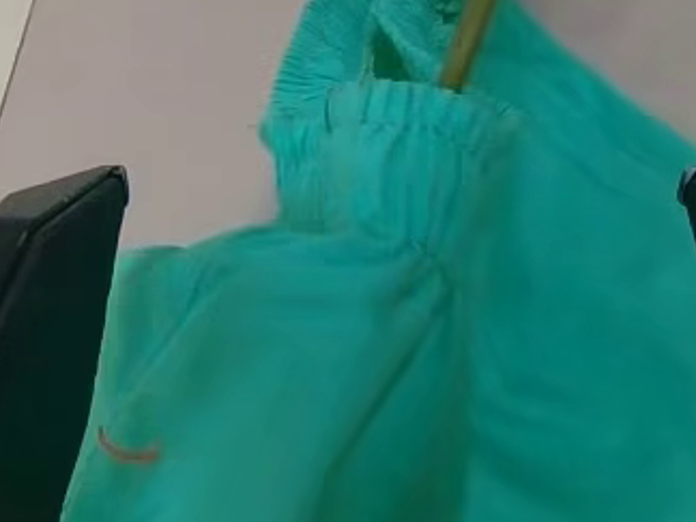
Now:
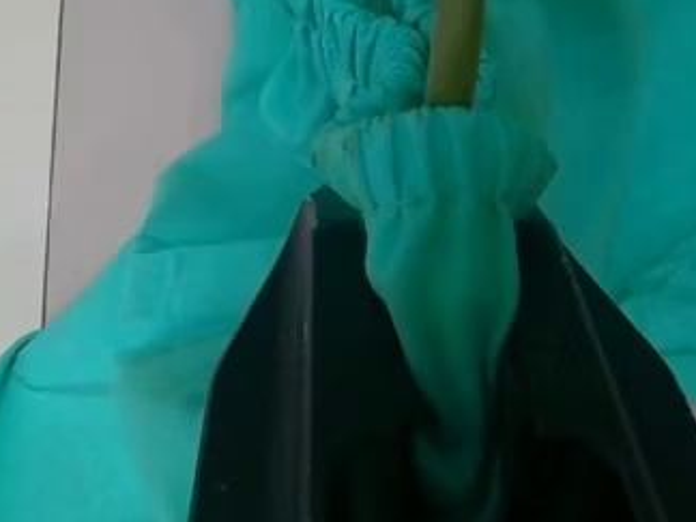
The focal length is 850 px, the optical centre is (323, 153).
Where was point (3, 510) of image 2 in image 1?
out of view
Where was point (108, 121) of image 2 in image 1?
hidden
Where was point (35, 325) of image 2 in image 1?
out of view
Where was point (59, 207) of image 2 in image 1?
out of view
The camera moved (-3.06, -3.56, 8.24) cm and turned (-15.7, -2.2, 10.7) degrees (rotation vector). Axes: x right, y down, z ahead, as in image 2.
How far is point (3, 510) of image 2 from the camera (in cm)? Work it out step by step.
Match in image 1: out of view, so can't triangulate
Estimated depth ≈ 22.0 cm
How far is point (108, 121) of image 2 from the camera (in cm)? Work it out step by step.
Match in image 1: hidden, so can't triangulate
Estimated depth ≈ 29.4 cm
